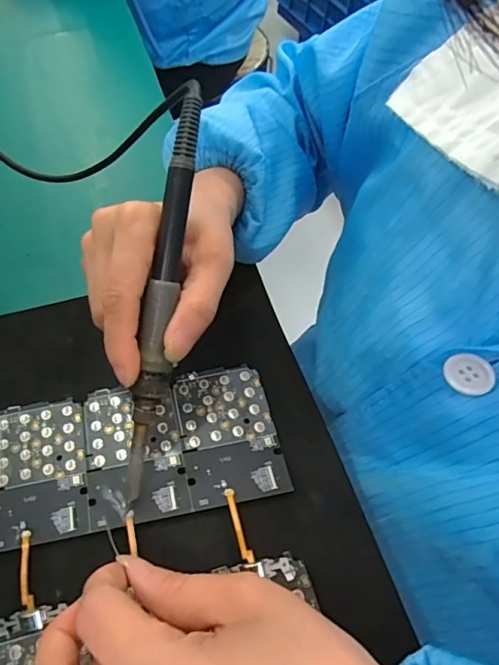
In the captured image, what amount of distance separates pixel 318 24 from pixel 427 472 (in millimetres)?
1583

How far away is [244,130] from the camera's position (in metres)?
0.295

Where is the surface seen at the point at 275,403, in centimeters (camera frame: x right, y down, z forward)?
(1.3, 4.3, 28.5)

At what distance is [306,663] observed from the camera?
155mm

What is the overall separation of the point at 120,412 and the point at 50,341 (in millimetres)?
77

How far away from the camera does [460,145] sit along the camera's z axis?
20.5 cm

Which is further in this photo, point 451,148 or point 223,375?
point 223,375

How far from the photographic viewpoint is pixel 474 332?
221mm

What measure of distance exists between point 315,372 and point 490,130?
0.165 meters

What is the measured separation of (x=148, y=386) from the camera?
0.223 metres

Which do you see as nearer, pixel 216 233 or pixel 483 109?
pixel 483 109

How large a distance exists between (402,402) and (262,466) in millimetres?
82

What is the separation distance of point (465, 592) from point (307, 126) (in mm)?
309

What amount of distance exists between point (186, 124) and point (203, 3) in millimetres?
643

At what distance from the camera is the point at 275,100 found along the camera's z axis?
0.349m

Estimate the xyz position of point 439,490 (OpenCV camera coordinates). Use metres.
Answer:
(0.087, 0.075, 0.239)

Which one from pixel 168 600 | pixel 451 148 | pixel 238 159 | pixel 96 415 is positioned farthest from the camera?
pixel 238 159

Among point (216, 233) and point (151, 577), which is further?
point (216, 233)

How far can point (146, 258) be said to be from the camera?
215 millimetres

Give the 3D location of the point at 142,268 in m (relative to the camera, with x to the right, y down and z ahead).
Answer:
(-0.052, -0.031, 0.213)

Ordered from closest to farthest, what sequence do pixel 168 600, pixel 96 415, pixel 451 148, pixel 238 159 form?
pixel 168 600
pixel 451 148
pixel 96 415
pixel 238 159

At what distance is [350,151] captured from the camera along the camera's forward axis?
30.8cm

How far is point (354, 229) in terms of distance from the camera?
0.296 metres
